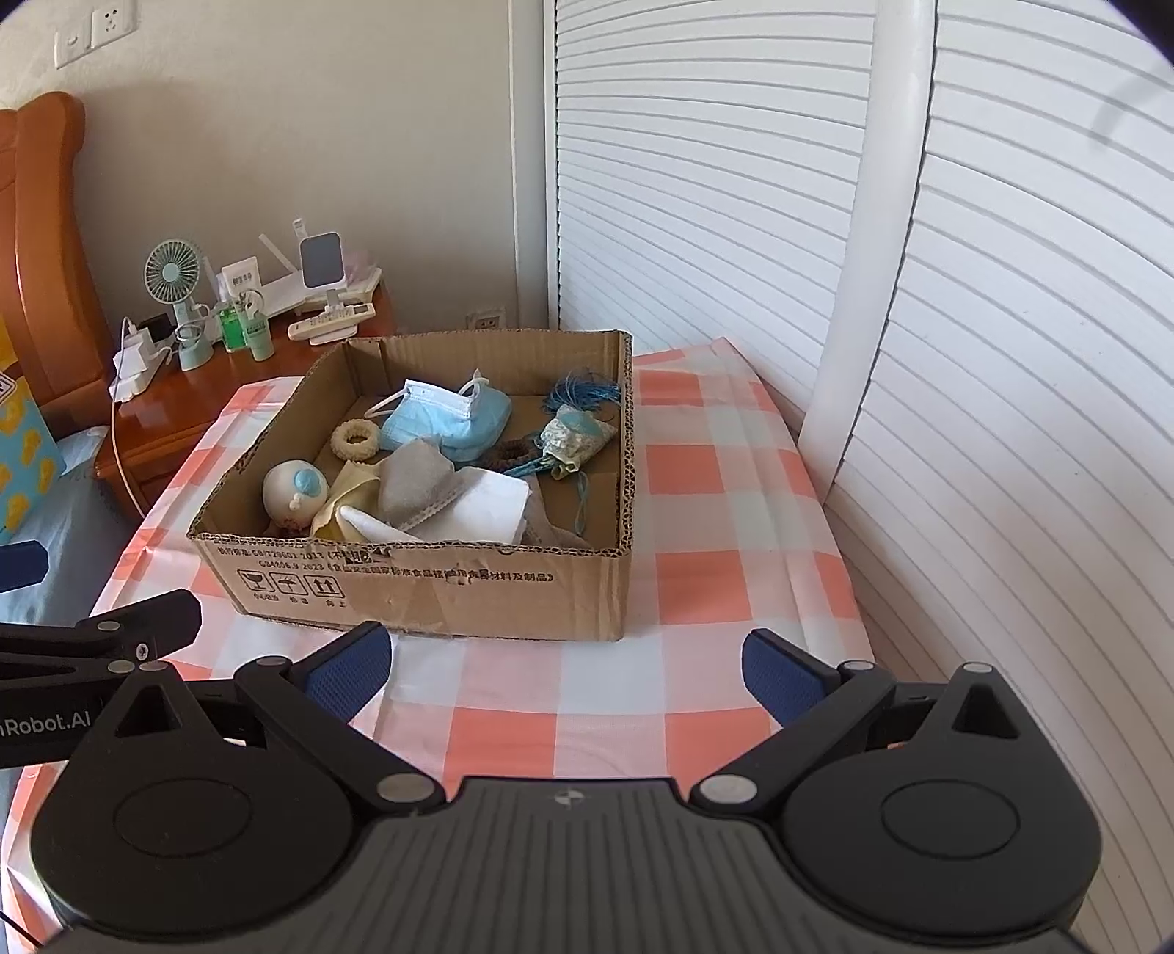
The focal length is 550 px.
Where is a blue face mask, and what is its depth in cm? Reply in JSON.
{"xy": [447, 418], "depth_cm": 37.8}
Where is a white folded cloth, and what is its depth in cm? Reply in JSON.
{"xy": [483, 509], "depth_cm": 32.7}
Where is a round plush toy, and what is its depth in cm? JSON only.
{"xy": [295, 489], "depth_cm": 31.5}
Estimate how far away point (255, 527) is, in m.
0.330
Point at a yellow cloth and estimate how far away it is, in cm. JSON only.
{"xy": [340, 505], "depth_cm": 31.6}
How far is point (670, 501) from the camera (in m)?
0.384
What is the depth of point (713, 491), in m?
0.390
